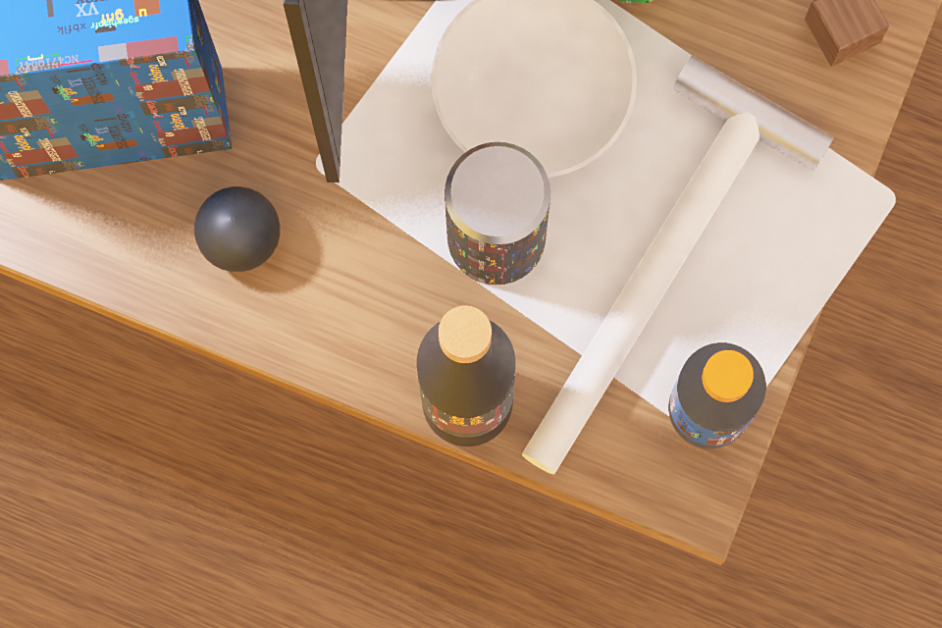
1. Between the bottle @ (466,377) and pixel (772,473), how much farther out is the latter?
Pixel (772,473) sits deeper in the scene than the bottle @ (466,377), by 0.77 m.
2. Depth estimate for the hammer @ (674,241), please.
The image puts the hammer @ (674,241) at a depth of 1.54 m.
3. What's the 3D distance the bottle @ (466,377) to pixel (309,312)?
The distance of the bottle @ (466,377) from pixel (309,312) is about 0.22 m.
4. Quick check: how far is the hammer @ (674,241) from the bowl @ (536,78)?
Measured in 3D, the distance from the hammer @ (674,241) to the bowl @ (536,78) is 0.15 m.
5. What is the depth value of the can @ (497,212)?
The camera is separated from the can @ (497,212) by 1.44 m.
